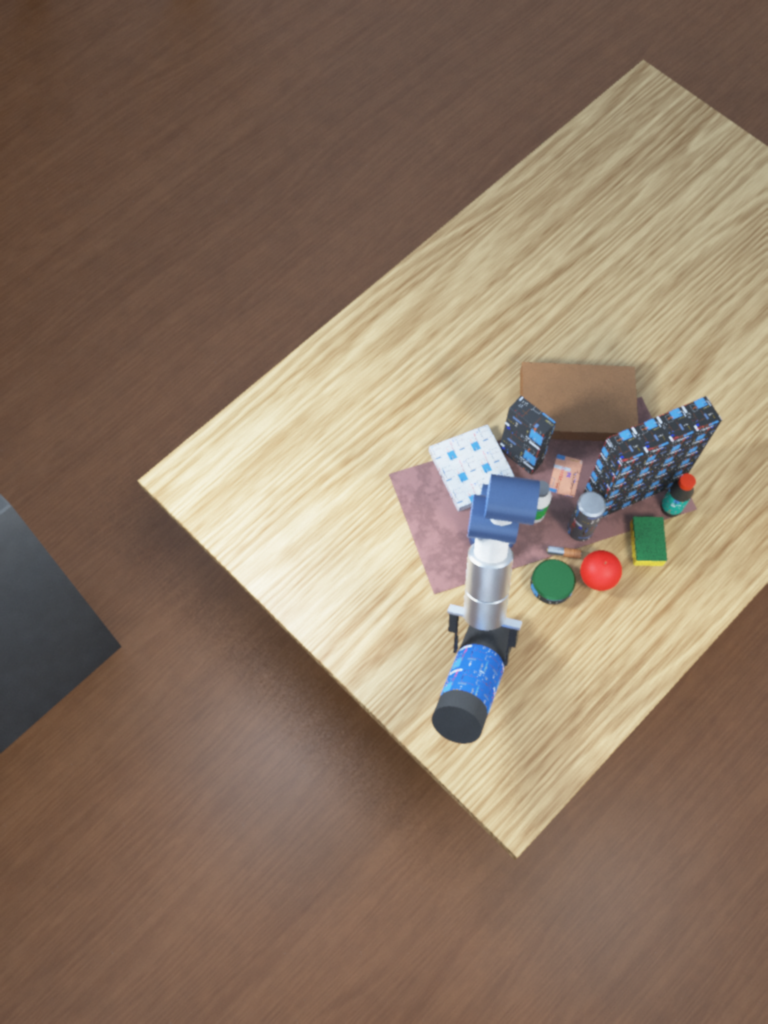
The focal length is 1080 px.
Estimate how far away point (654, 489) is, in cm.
216.0
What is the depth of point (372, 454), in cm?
222.7
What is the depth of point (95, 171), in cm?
335.6
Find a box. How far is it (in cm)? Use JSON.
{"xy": [652, 454], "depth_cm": 195.4}
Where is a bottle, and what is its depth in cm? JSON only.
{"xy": [678, 495], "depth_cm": 208.9}
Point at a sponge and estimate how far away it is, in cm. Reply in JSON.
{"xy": [648, 541], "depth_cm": 211.9}
